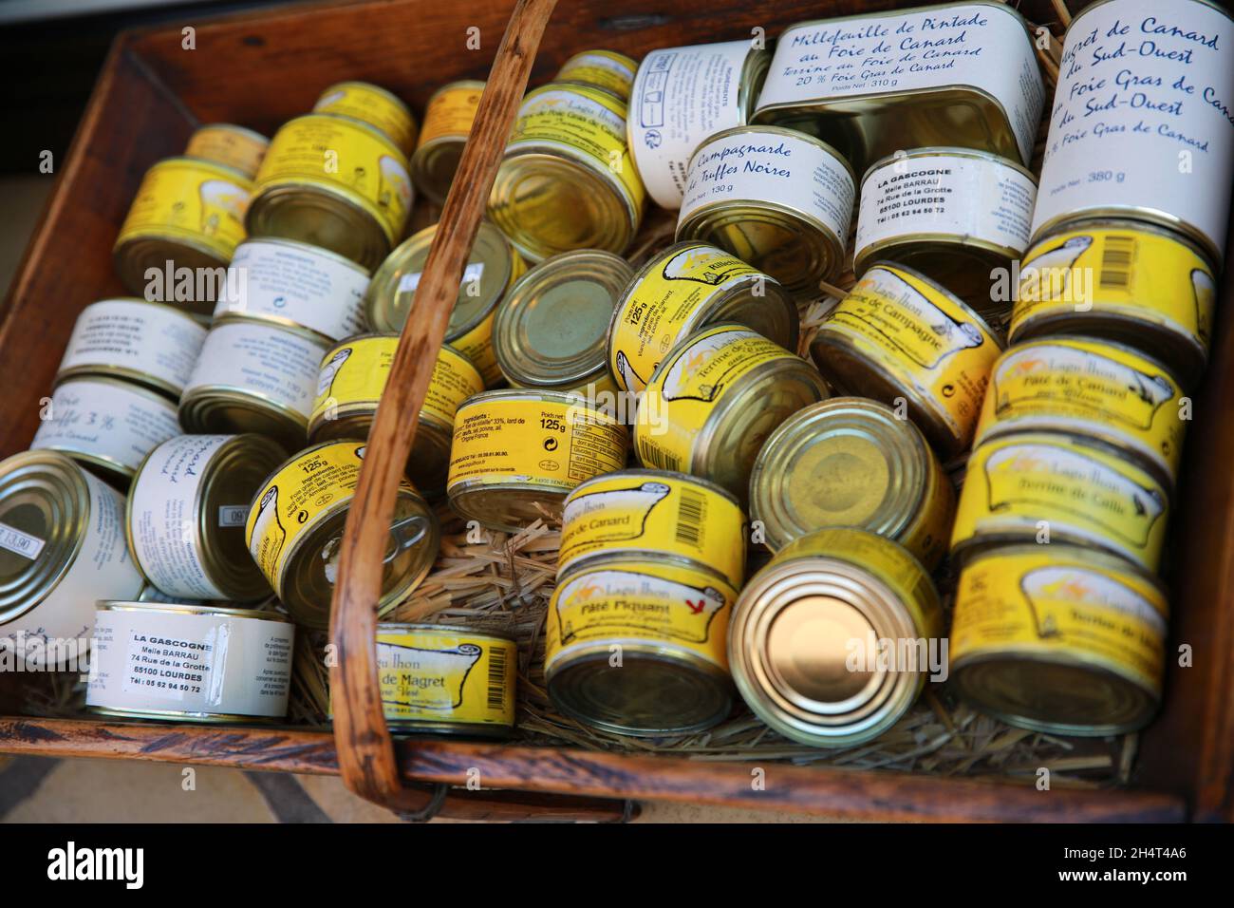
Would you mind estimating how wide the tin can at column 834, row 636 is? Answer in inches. 3.0 inches
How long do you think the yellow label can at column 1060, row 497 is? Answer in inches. 2.7 inches
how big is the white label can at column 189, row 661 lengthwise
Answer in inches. 3.1 inches
